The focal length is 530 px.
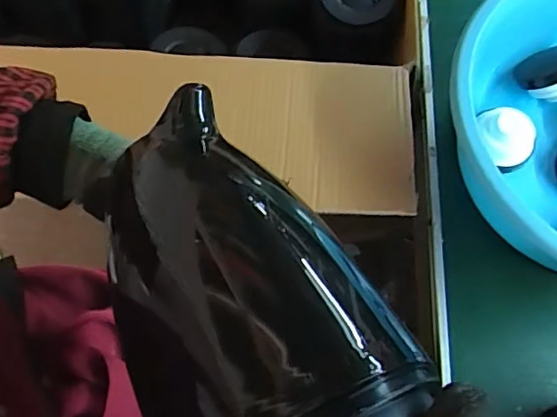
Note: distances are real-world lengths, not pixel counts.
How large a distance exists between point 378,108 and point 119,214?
385mm

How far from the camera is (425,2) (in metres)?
0.722

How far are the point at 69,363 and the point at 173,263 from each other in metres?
0.196

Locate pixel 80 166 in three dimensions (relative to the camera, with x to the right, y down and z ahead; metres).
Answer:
(-0.127, -0.027, 0.343)

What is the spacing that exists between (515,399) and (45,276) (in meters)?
0.480

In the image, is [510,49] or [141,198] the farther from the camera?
[510,49]

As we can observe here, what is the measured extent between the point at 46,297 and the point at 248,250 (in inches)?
10.95

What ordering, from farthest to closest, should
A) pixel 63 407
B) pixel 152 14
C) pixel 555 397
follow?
1. pixel 152 14
2. pixel 555 397
3. pixel 63 407

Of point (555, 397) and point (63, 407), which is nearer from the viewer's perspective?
point (63, 407)

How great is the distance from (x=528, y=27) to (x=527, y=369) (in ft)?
1.265

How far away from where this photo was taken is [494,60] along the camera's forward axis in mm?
628

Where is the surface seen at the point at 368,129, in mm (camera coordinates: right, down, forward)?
(107, -94, 630)

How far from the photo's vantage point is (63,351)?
43.4 cm

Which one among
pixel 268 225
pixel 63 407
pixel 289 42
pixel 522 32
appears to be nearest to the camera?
pixel 268 225

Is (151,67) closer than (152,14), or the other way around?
(151,67)

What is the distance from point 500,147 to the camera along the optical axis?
59.8cm

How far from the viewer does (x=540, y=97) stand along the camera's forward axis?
0.642 metres

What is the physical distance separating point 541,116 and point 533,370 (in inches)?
11.83

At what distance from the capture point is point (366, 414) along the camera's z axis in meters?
0.197

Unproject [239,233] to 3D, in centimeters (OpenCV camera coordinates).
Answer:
(-2.1, 1.3, 28.5)

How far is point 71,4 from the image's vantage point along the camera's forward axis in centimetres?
88.4

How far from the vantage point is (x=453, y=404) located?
0.199 metres

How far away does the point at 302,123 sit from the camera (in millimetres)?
648
